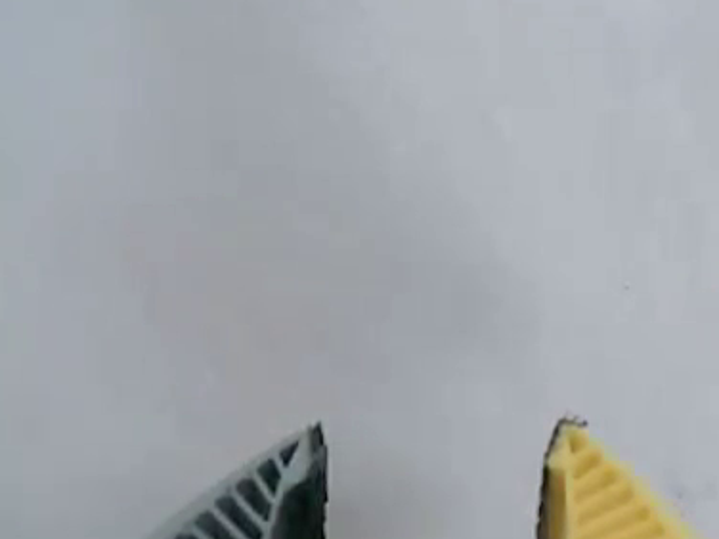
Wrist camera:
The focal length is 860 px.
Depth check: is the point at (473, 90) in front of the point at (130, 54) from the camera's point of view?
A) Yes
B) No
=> A
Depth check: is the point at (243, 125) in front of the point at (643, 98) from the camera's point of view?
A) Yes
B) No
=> B
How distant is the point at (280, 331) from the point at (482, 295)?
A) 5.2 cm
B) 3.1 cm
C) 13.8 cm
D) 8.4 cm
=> A
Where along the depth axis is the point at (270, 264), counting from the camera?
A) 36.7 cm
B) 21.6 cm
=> B
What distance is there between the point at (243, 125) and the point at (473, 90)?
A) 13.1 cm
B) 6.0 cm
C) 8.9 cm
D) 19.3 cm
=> B
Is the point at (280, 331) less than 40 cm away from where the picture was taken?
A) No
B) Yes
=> B
